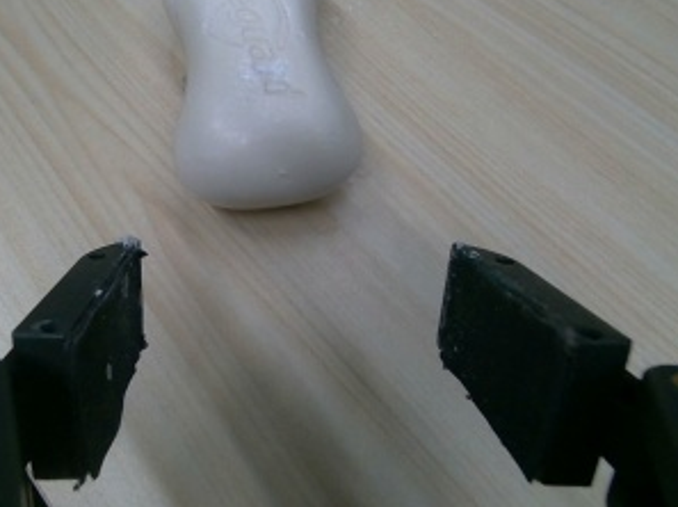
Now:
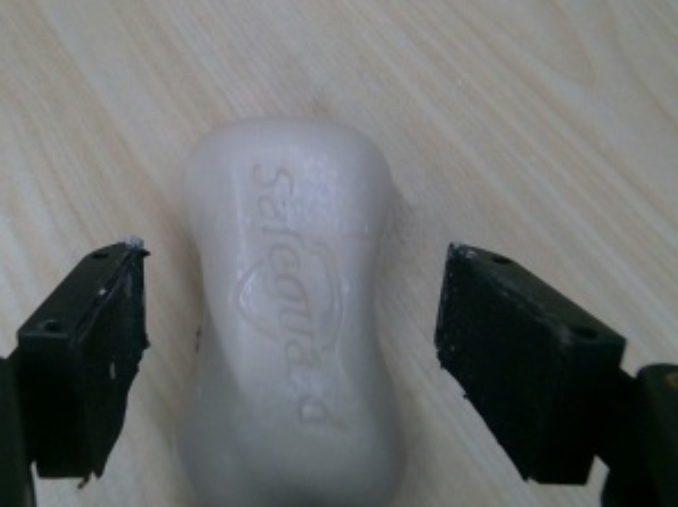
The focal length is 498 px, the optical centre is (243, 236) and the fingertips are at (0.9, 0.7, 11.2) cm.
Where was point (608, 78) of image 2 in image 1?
out of view
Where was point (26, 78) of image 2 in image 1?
out of view
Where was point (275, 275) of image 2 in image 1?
[235, 10]
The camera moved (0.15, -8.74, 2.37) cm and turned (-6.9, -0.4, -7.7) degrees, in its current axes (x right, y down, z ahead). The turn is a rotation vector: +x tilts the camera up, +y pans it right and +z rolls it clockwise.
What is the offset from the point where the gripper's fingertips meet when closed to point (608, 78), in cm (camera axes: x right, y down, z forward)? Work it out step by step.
Match in image 1: out of view, so can't triangulate
Depth by eye ~ 15.6 cm
Right of the camera ~ 11.6 cm
Down from the camera ~ -5.0 cm
From the fingertips = (right, down, depth) - fingertips = (11.6, -5.0, 15.6) - (0.9, 0.7, 11.2) = (10.7, -5.7, 4.4) cm
Between the fingers? no
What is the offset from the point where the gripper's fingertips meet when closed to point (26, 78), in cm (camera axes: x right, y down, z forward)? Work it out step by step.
Match in image 1: out of view, so can't triangulate
Depth by eye ~ 15.1 cm
Right of the camera = (x - centre x) * depth / focal length = (26 - 243) * 15.1 / 498 = -6.6 cm
Down from the camera = (y - centre y) * depth / focal length = (78 - 236) * 15.1 / 498 = -4.8 cm
From the fingertips = (right, down, depth) - fingertips = (-6.6, -4.8, 15.1) - (0.9, 0.7, 11.2) = (-7.5, -5.5, 3.9) cm
Between the fingers? no
